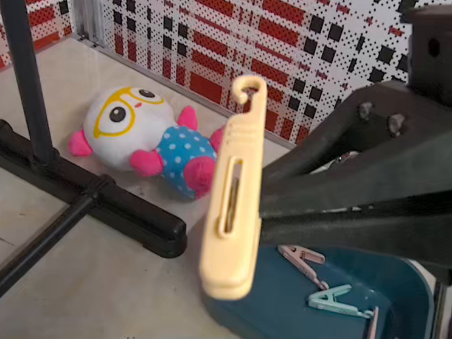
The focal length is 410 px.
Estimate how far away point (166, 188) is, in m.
0.551
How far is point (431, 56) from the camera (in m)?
0.150
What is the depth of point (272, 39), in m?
0.655
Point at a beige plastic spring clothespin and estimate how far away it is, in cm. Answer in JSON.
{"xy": [232, 218], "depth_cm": 11.1}
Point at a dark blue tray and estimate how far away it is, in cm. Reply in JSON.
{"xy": [399, 294], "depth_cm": 48.9}
